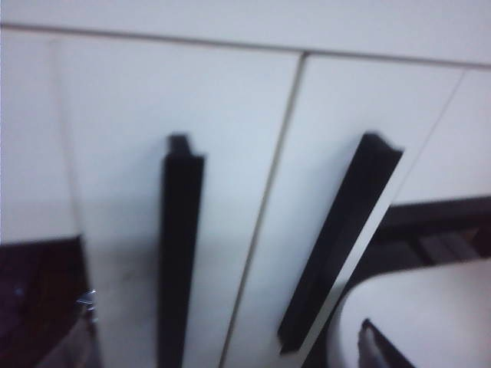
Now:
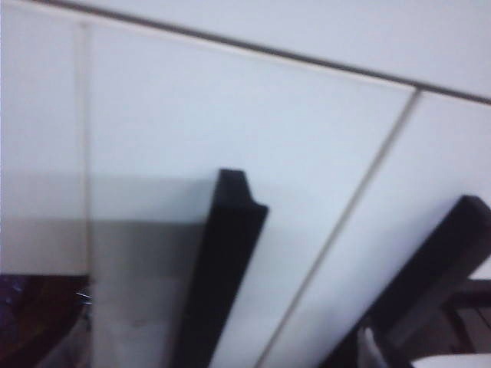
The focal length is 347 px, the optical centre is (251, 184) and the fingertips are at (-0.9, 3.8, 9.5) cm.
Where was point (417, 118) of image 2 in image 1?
[308, 79]
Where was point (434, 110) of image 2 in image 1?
[323, 69]
